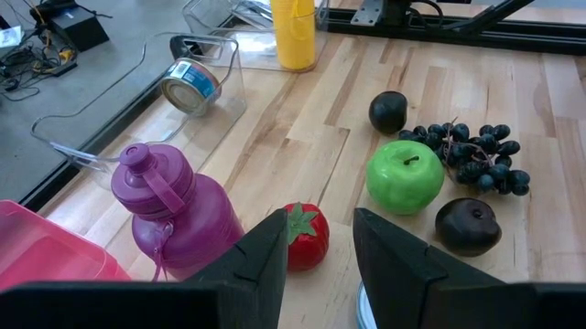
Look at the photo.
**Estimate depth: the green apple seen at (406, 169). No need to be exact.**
12 inches

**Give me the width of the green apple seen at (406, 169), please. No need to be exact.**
3 inches

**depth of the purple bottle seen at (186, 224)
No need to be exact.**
8 inches

